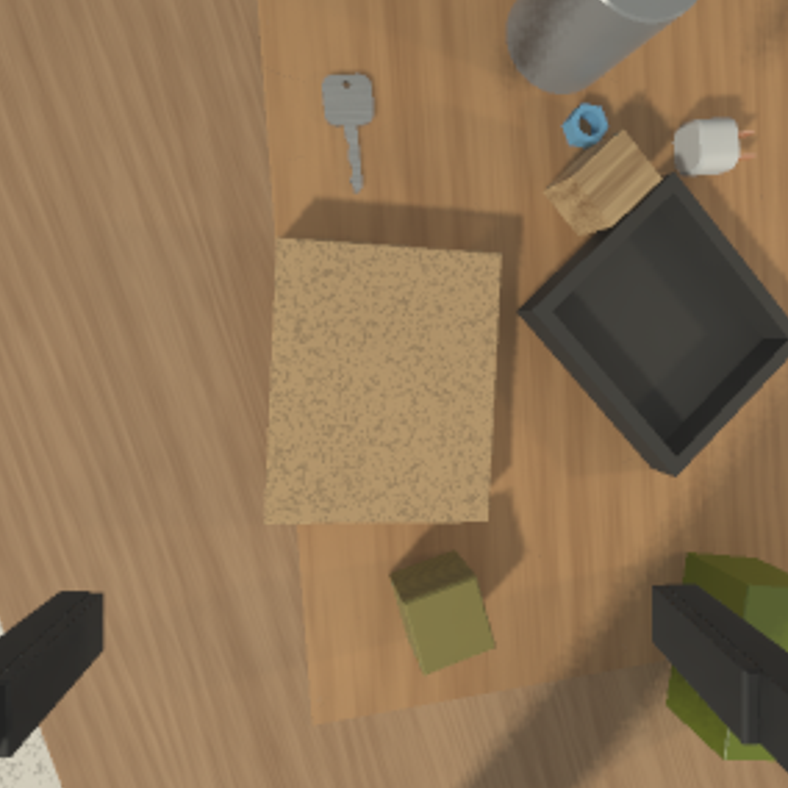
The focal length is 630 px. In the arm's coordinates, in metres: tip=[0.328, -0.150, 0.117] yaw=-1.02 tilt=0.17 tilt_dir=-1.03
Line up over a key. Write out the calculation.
Key: at (348, 112)
Where the gripper would land: (315, 447)
Error right in the picture: about 0.020 m
Error up in the picture: about 0.164 m
Picture right, in the arm's axes = (cos(yaw), sin(yaw)) = (cos(-1.02), sin(-1.02)) = (0.523, -0.852)
Picture up, in the arm's axes = (-sin(yaw), cos(yaw)) = (0.852, 0.523)
Move = error right * picture right + error up * picture up = 0.020 * (0.523, -0.852) + 0.164 * (0.852, 0.523) = (0.150, 0.069) m
New position = tip + move = (0.328, -0.150) + (0.150, 0.069) = (0.478, -0.081) m
Distance to move = sqrt(0.150^2 + 0.069^2) = 0.165 m
Already lined up (within 0.02 m)? 0.165 >= 0.02, so no
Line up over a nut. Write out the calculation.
Nut: at (595, 123)
Where the gripper would land: (315, 447)
Error right in the picture: about 0.153 m
Error up in the picture: about 0.165 m
Picture right, in the arm's axes = (cos(yaw), sin(yaw)) = (cos(-1.02), sin(-1.02)) = (0.523, -0.852)
Picture up, in the arm's axes = (-sin(yaw), cos(yaw)) = (0.852, 0.523)
Move = error right * picture right + error up * picture up = 0.153 * (0.523, -0.852) + 0.165 * (0.852, 0.523) = (0.221, -0.044) m
New position = tip + move = (0.328, -0.150) + (0.221, -0.044) = (0.549, -0.194) m
Distance to move = sqrt(0.221^2 + (-0.044)^2) = 0.225 m
Already lined up (within 0.02 m)? 0.225 >= 0.02, so no
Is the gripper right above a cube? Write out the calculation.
Cube: at (442, 611)
Where the gripper would land: (315, 447)
Error right in the picture: about 0.059 m
Error up in the picture: about -0.078 m
Picture right, in the arm's axes = (cos(yaw), sin(yaw)) = (cos(-1.02), sin(-1.02)) = (0.523, -0.852)
Picture up, in the arm's axes = (-sin(yaw), cos(yaw)) = (0.852, 0.523)
Move = error right * picture right + error up * picture up = 0.059 * (0.523, -0.852) + (-0.078) * (0.852, 0.523) = (-0.036, -0.091) m
New position = tip + move = (0.328, -0.150) + (-0.036, -0.091) = (0.292, -0.241) m
Distance to move = sqrt((-0.036)^2 + (-0.091)^2) = 0.098 m
Lined up (within 0.02 m)? 0.098 >= 0.02, so no
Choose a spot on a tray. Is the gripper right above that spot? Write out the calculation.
Tray: at (664, 326)
Where the gripper would land: (315, 447)
Error right in the picture: about 0.196 m
Error up in the picture: about 0.056 m
Picture right, in the arm's axes = (cos(yaw), sin(yaw)) = (cos(-1.02), sin(-1.02)) = (0.523, -0.852)
Picture up, in the arm's axes = (-sin(yaw), cos(yaw)) = (0.852, 0.523)
Move = error right * picture right + error up * picture up = 0.196 * (0.523, -0.852) + 0.056 * (0.852, 0.523) = (0.150, -0.138) m
New position = tip + move = (0.328, -0.150) + (0.150, -0.138) = (0.478, -0.288) m
Distance to move = sqrt(0.150^2 + (-0.138)^2) = 0.204 m
Lined up (within 0.02 m)? 0.204 >= 0.02, so no
